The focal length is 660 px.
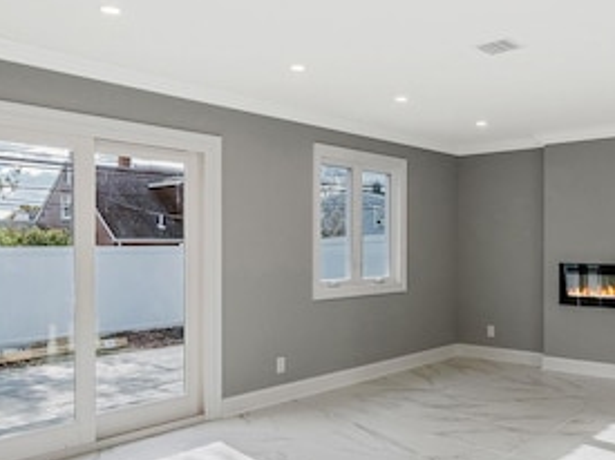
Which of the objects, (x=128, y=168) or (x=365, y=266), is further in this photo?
(x=365, y=266)

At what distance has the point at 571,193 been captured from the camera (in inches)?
258

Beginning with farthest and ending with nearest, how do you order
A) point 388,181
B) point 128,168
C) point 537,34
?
1. point 388,181
2. point 128,168
3. point 537,34

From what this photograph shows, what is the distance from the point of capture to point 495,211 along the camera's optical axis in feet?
24.3

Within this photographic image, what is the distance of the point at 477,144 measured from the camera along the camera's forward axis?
24.2 feet

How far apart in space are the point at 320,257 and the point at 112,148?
86.4 inches

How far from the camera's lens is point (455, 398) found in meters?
5.62

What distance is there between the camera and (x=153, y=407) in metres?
4.91

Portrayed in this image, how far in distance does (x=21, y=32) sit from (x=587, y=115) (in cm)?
445

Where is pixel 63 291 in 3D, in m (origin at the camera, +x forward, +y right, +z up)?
(4.43, -1.53, -0.40)

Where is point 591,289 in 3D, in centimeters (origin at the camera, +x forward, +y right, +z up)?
(633, 287, -60)

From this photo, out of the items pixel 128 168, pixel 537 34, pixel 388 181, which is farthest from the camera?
pixel 388 181

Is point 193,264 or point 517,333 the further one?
point 517,333

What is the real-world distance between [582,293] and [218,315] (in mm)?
3673

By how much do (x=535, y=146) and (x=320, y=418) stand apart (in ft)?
12.8

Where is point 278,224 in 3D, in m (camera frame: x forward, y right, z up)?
(5.71, -0.22, 0.04)

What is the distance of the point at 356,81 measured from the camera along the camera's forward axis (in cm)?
480

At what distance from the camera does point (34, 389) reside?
4.31 metres

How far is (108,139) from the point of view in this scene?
4639 millimetres

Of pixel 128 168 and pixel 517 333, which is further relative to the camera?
pixel 517 333

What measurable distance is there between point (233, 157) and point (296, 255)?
3.45 ft

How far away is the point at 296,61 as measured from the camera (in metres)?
4.33

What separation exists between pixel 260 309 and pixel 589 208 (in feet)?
11.4
